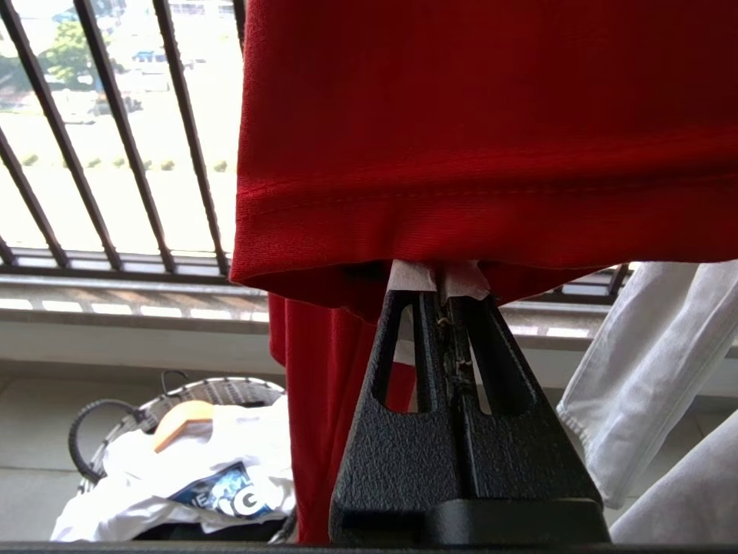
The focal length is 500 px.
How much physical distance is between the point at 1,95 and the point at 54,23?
0.225 m

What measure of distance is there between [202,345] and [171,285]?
0.167 metres

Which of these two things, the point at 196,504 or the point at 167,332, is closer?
the point at 196,504

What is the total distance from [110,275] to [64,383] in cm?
41.8

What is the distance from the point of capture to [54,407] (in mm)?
1389

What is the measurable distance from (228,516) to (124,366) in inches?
31.98

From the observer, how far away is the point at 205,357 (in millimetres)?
1315

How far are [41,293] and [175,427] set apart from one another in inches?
26.08

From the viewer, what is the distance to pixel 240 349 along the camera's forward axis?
1270mm

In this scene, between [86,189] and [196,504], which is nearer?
[196,504]

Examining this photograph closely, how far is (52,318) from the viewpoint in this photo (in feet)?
4.123

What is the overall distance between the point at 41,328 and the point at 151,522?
2.521 ft

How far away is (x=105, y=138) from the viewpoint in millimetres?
1065

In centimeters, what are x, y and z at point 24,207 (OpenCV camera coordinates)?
(-82.6, -16.7, 122.3)

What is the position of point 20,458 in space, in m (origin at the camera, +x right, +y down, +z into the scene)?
(-0.879, 0.459, 1.283)

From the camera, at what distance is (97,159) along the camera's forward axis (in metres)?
1.104

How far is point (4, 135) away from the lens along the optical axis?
1.089 metres

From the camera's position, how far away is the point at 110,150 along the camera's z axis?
3.559ft

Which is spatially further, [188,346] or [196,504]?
[188,346]

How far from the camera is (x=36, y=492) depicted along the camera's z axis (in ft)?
3.987

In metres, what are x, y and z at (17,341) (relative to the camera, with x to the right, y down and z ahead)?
(-0.942, 0.172, 1.366)
